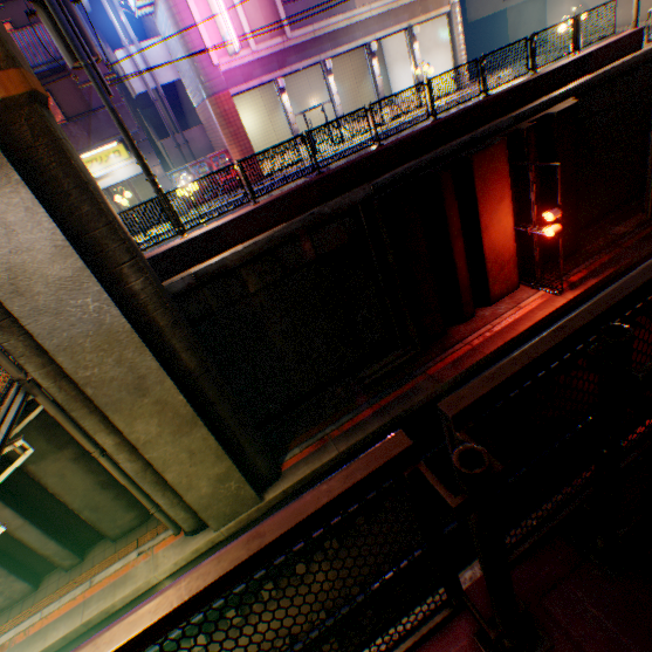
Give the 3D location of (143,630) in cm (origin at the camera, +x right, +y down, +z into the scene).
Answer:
(-46, 76, 98)

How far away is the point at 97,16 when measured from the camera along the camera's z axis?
2558 centimetres

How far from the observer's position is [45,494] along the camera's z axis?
10.9 meters

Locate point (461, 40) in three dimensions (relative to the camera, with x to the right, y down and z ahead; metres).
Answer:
(8.28, -17.40, 21.98)

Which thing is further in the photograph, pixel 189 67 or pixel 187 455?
pixel 189 67

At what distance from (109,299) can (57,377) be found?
7.17 ft

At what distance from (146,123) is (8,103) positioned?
22.8 m

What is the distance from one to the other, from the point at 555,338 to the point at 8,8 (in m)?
24.5

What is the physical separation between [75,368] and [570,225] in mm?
17540

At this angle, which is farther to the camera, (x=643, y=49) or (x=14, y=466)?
(x=643, y=49)

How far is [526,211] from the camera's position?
13905mm

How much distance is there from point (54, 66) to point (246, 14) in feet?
28.6

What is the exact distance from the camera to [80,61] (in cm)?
849

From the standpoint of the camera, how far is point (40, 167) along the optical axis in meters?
6.55

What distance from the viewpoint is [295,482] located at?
1153cm

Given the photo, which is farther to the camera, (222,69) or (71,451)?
(222,69)

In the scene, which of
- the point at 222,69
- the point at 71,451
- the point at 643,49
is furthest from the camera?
the point at 222,69

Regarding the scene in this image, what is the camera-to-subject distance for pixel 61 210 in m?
6.91

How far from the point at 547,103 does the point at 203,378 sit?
1486cm

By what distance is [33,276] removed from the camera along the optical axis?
683 centimetres

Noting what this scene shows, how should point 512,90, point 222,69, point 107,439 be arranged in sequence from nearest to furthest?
1. point 107,439
2. point 512,90
3. point 222,69

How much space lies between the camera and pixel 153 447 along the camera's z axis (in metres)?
9.18

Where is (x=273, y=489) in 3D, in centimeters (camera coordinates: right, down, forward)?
(-157, 490, 1151)
